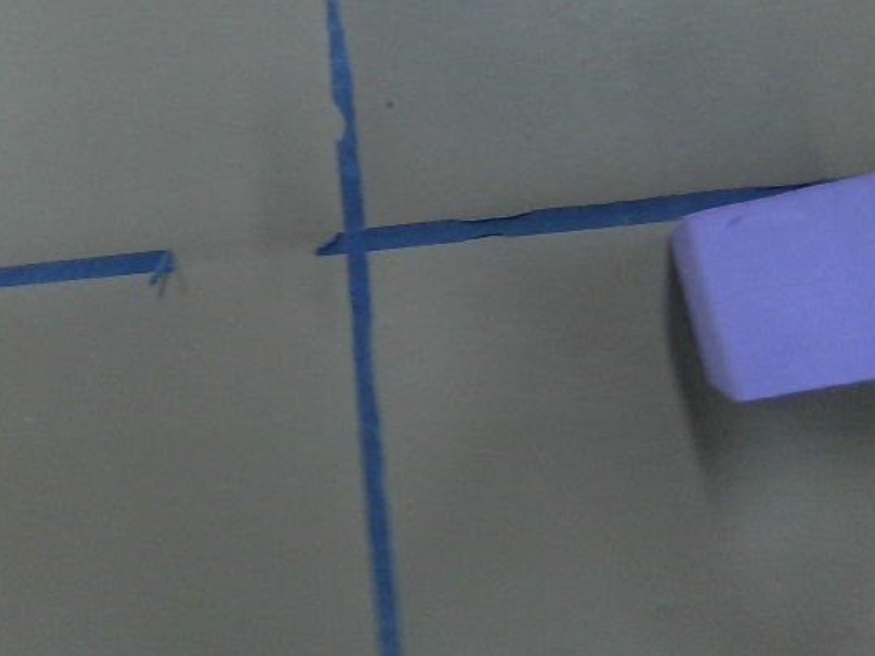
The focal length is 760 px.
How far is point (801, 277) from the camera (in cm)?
26.6
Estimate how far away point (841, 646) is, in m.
0.286
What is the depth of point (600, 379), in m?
0.307
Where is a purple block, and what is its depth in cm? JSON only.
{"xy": [798, 279], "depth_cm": 26.6}
